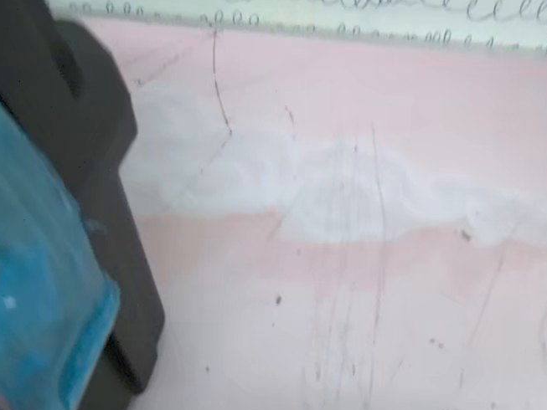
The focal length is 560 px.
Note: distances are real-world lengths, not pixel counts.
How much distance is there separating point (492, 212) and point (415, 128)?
73 mm

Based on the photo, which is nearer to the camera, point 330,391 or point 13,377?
point 13,377

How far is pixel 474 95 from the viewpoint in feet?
1.118

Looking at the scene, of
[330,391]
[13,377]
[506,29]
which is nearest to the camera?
[13,377]

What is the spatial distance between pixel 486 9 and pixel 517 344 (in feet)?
0.836

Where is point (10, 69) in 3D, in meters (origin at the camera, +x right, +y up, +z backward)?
(-0.052, 0.024, -0.138)

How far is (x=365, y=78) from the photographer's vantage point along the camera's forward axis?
361 mm

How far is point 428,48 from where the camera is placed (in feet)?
1.342

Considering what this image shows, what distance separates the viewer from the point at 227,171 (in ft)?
1.033

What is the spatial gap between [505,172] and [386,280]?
0.097 meters

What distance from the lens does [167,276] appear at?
0.269 meters

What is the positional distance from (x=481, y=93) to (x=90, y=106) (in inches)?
9.88

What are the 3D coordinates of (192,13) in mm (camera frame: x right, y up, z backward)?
(-51, 125, -459)

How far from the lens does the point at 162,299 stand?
0.261 meters

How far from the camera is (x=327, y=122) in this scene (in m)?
0.335

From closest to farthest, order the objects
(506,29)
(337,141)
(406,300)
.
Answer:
1. (406,300)
2. (337,141)
3. (506,29)

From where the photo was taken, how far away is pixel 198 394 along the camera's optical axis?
22.5cm

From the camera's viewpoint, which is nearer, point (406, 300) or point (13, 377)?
point (13, 377)

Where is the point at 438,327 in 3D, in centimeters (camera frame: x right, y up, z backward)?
(7.1, -4.9, -23.0)

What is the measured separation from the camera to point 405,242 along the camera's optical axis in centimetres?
26.6

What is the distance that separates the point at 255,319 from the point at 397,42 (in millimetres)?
248

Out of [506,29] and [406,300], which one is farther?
[506,29]

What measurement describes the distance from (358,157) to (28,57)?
19.4cm
